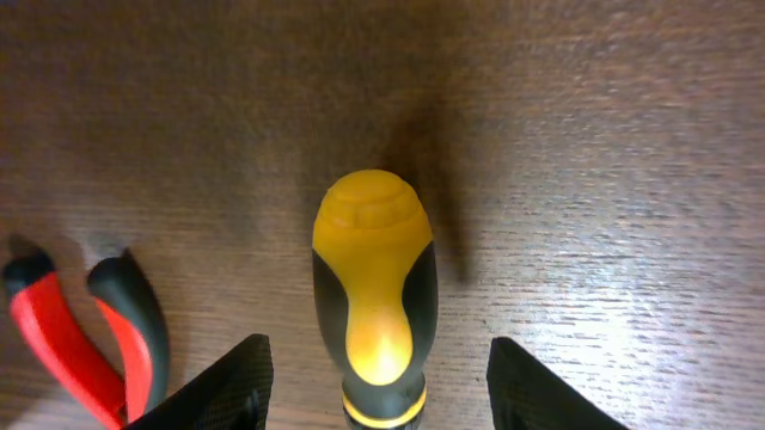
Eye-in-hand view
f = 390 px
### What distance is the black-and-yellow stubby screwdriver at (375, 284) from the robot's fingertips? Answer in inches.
1.0 in

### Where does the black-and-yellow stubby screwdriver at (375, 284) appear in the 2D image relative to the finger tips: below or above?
above

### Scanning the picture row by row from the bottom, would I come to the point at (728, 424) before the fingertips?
yes

